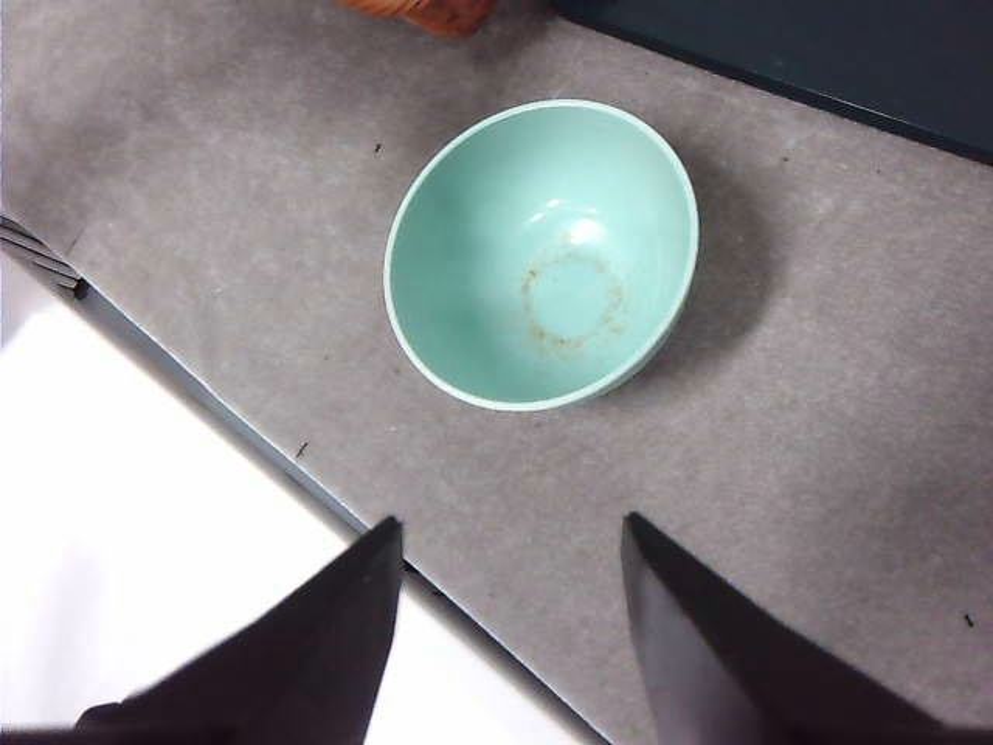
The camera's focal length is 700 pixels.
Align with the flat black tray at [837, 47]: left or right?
Easy: right.

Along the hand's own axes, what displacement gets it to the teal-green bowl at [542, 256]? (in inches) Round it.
Estimate: 1 inch to the right, 0 inches up and 8 inches forward.

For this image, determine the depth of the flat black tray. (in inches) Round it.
It's 11 inches away.

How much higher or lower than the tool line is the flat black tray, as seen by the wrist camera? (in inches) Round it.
Offset is 4 inches up.

